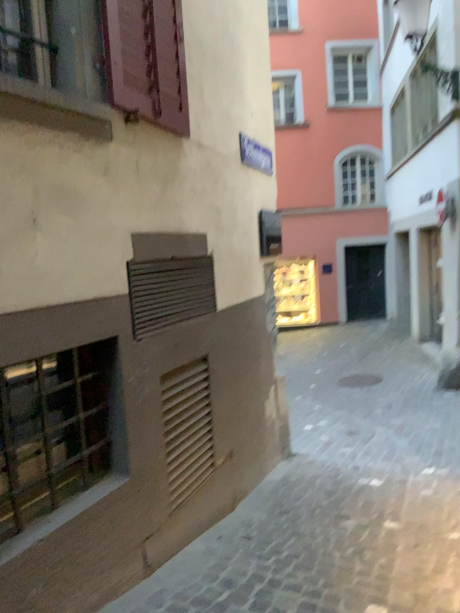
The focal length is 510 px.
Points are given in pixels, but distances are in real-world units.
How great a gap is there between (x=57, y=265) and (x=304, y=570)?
1907 millimetres

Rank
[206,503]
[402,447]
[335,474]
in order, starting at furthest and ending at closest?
[402,447]
[335,474]
[206,503]

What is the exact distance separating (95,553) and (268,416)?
7.29 ft

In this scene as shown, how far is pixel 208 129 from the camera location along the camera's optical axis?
3217 mm

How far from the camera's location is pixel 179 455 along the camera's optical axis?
110 inches

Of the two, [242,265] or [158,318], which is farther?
[242,265]

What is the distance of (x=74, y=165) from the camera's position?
210 centimetres

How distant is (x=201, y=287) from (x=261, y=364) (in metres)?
1.19

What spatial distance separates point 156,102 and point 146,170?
0.35 m

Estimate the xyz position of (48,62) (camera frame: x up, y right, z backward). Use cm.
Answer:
(104, -80, -223)

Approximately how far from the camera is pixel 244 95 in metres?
3.90

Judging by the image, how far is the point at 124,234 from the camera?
2.39 m

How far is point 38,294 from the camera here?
194 cm

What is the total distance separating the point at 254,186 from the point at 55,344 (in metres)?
2.47

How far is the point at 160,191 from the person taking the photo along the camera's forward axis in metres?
2.66

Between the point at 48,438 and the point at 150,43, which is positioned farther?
the point at 150,43

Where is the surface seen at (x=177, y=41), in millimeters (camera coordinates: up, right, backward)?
(1406, -280, -2760)

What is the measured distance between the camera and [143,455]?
96.7 inches

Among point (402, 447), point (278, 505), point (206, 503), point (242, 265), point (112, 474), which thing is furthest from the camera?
point (402, 447)

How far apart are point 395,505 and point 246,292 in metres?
1.80

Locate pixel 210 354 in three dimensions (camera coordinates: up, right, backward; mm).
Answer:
(-339, -112, -3152)

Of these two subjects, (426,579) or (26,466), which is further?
(426,579)

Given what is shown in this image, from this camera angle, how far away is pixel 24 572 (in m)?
1.85
